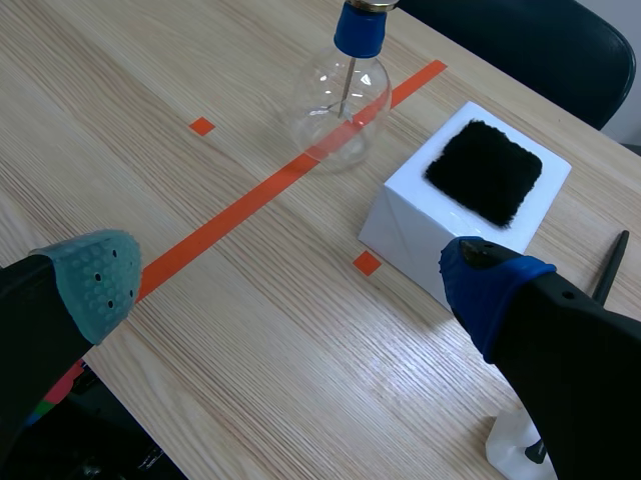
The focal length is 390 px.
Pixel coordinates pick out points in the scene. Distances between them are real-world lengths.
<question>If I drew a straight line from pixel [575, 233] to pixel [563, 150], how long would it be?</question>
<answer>13.0 cm</answer>
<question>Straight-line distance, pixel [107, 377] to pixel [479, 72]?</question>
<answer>55.7 cm</answer>
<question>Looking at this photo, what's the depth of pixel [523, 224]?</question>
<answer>29.3 cm</answer>
